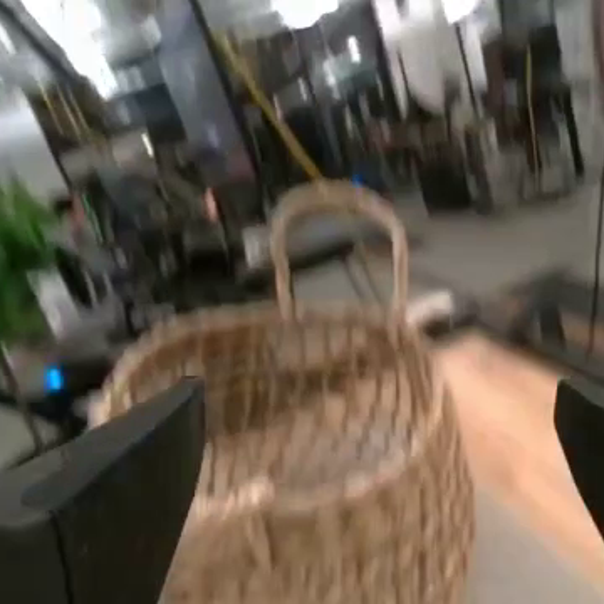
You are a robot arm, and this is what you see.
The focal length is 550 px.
Taken left-right from the claw, the basket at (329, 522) is located 0.016m left.
The along-axis distance from the fingertips to the basket works out to 0.116m.
The vertical component of the basket's offset from the gripper axis, in the wrist image, is 0.138m down.
